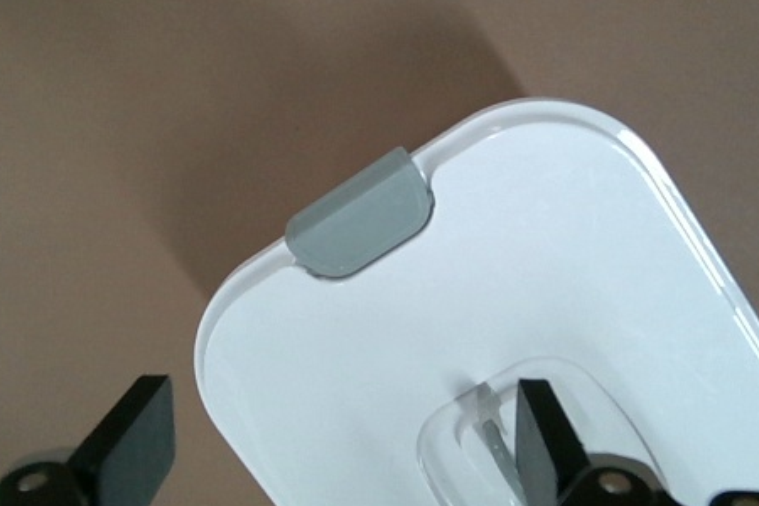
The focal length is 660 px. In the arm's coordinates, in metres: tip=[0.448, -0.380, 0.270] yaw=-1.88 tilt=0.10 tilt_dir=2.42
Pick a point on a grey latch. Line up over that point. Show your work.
Grey latch: pixel (382, 206)
Spot straight below the gripper: (371, 267)
Gap right in the picture ~ 0.005 m
Gap up in the picture ~ 0.028 m
Picture right, in the arm's axes = (cos(yaw), sin(yaw)) = (cos(-1.88), sin(-1.88)) = (-0.304, -0.953)
Picture up, in the arm's axes = (-sin(yaw), cos(yaw)) = (0.953, -0.304)
Move = gap right * picture right + gap up * picture up = 0.005 * (-0.304, -0.953) + 0.028 * (0.953, -0.304) = (0.025, -0.013) m
Target = tip + move = (0.448, -0.380) + (0.025, -0.013) = (0.473, -0.393) m
Distance to move = sqrt(0.025**2 + (-0.013)**2) = 0.028 m
Lined up already (within 0.02 m)? 0.028 >= 0.02, so no
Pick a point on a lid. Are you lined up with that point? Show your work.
Lid: pixel (560, 265)
Spot straight below the gripper: (371, 267)
Gap right in the picture ~ 0.081 m
Gap up in the picture ~ 0.000 m
Picture right, in the arm's axes = (cos(yaw), sin(yaw)) = (cos(-1.88), sin(-1.88)) = (-0.304, -0.953)
Picture up, in the arm's axes = (-sin(yaw), cos(yaw)) = (0.953, -0.304)
Move = gap right * picture right + gap up * picture up = 0.081 * (-0.304, -0.953) + 0.000 * (0.953, -0.304) = (-0.025, -0.077) m
Target = tip + move = (0.448, -0.380) + (-0.025, -0.077) = (0.423, -0.457) m
Distance to move = sqrt((-0.025)**2 + (-0.077)**2) = 0.081 m
Lined up (within 0.02 m)? 0.081 >= 0.02, so no
